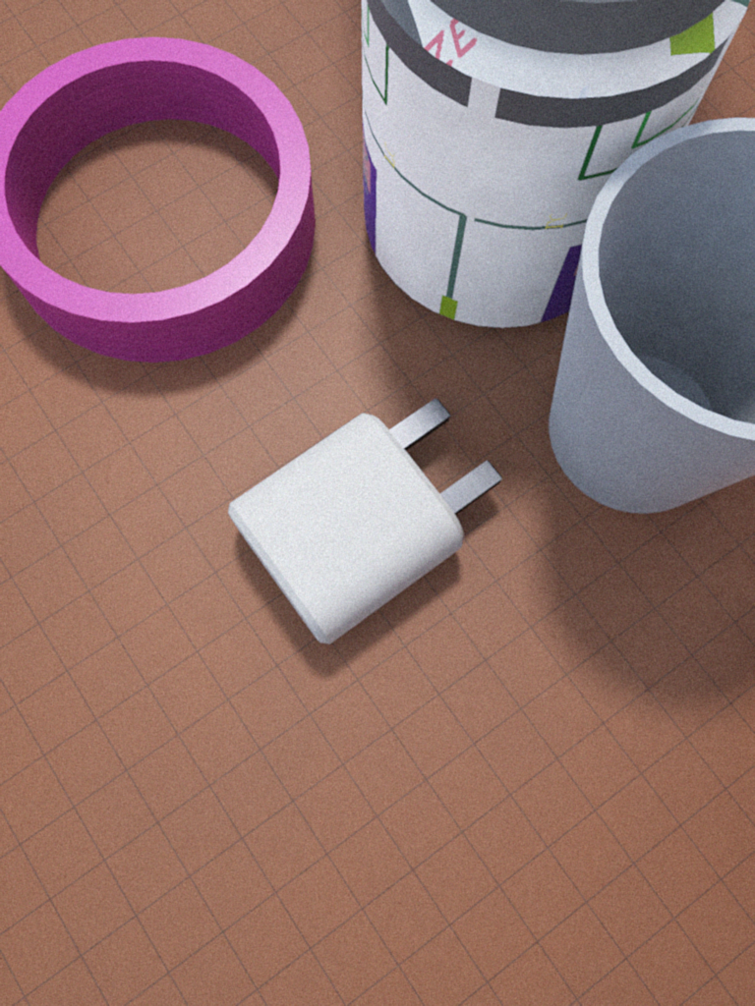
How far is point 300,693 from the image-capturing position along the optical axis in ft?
0.723

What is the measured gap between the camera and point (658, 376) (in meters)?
0.242

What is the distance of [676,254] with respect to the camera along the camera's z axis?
0.672ft

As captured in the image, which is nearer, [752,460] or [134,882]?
[752,460]

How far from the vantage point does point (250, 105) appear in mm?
247

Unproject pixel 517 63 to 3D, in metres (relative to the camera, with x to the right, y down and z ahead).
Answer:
(0.026, -0.081, 0.157)

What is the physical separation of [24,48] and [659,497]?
0.244 meters

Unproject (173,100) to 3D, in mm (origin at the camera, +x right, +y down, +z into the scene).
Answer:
(-62, -123, 262)

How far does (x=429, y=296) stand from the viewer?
239 millimetres

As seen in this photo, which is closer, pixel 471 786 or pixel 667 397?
pixel 667 397

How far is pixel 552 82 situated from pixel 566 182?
0.028 meters

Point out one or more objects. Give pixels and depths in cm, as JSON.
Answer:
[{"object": "charger", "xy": [356, 520], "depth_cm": 21.0}, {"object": "cup", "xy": [668, 321], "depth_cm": 22.8}]

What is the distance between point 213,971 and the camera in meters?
0.202

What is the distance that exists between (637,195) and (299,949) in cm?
18.7

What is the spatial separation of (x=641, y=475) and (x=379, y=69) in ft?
0.346

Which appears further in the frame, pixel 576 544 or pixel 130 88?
pixel 130 88

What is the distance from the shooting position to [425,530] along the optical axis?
210 millimetres

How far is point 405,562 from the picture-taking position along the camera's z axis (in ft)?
0.688
